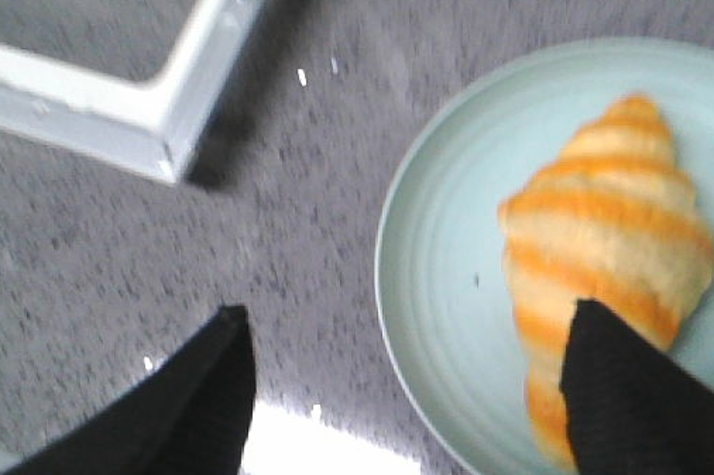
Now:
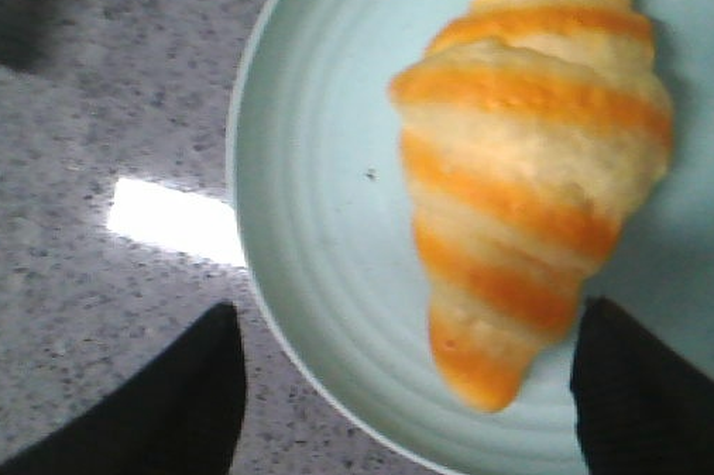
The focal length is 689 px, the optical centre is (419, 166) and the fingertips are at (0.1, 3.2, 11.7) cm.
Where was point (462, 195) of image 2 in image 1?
[559, 281]
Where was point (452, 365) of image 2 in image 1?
[547, 425]
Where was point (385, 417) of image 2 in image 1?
[487, 467]
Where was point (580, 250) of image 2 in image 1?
[651, 330]
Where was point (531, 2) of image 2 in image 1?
[604, 153]
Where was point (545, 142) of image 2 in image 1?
[622, 243]
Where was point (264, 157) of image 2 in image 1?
[398, 262]
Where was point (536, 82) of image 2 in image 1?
[614, 200]
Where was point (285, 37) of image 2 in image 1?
[420, 174]
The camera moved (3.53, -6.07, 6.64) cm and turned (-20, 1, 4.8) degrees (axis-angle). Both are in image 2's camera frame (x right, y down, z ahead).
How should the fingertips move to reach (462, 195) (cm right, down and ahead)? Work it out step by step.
Same point in image 1: (559, 281)
Lens distortion: small
Without the rotation = (559, 281) rotated by (20, -1, -4.8) degrees = (546, 27)
Shift in y = 27 - 195 = -168 px
Pixels from centre = 27 - 166 = -139 px
Depth = (focal length * move down - pixels from centre * move ahead) / shift = (689 * (-6.07) - (-139) * 6.64) / (-168) = (-4182.23 - (-922.96)) / (-168) = -3259.27 / (-168) = 19.4 cm
Right of the camera = (x - centre x) * depth / focal length = (462 - 419) * 19.4 / 689 = 1.2 cm
Down from the camera = (y - centre y) * depth / focal length = (195 - 166) * 19.4 / 689 = 0.8 cm
From the fingertips = (right, down, depth) - fingertips = (1.2, 0.8, 19.4) - (0.1, 3.2, 11.7) = (1.1, -2.4, 7.7) cm
Would closing now pinch that exact spot? no
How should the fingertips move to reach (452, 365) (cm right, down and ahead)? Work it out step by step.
Same point in image 1: (547, 425)
Lens distortion: small
Without the rotation = (547, 425) rotated by (20, -1, -4.8) degrees = (537, 163)
Shift in y = 163 - 365 = -202 px
Pixels from centre = 163 - 166 = -3 px
Depth = (focal length * move down - pixels from centre * move ahead) / shift = (689 * (-6.07) - (-3) * 6.64) / (-202) = (-4182.23 - (-19.92)) / (-202) = -4162.31 / (-202) = 20.6 cm
Right of the camera = (x - centre x) * depth / focal length = (452 - 419) * 20.6 / 689 = 1.0 cm
Down from the camera = (y - centre y) * depth / focal length = (365 - 166) * 20.6 / 689 = 5.9 cm
From the fingertips = (right, down, depth) - fingertips = (1.0, 5.9, 20.6) - (0.1, 3.2, 11.7) = (0.9, 2.7, 8.9) cm
Would closing now pinch that exact spot? no
